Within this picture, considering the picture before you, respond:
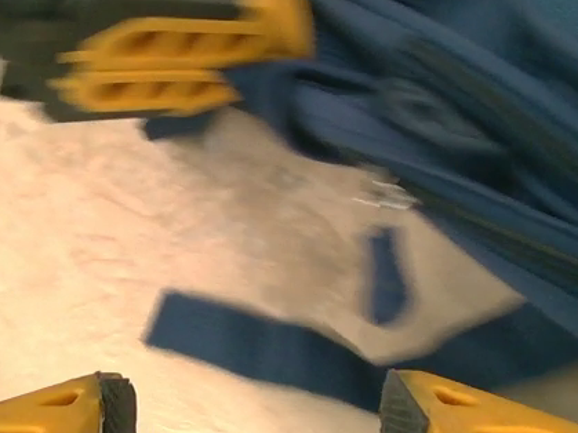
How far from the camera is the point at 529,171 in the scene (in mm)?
146

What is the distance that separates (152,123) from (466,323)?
18.4 cm

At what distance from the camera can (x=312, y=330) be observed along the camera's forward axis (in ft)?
0.702

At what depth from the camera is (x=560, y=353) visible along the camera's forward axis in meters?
0.189

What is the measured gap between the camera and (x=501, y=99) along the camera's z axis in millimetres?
140

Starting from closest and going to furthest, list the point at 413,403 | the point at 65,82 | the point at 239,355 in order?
the point at 413,403
the point at 65,82
the point at 239,355

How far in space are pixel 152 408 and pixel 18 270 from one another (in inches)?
4.13

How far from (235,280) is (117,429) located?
14.7 cm

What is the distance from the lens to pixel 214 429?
0.673 feet

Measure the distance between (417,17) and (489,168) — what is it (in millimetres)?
49

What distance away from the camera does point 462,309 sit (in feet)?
0.673

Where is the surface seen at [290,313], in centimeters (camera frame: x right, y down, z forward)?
(0.0, 3.9, 21.9)

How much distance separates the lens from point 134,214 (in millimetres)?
260

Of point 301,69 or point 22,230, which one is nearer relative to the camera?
point 301,69

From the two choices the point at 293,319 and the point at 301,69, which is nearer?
the point at 301,69

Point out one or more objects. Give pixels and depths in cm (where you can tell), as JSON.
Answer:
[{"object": "bag", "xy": [533, 82]}, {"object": "loose dark strap", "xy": [257, 350], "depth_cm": 21.5}]

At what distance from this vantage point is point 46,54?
10.6cm

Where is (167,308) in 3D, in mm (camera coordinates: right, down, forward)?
(-53, 40, 233)
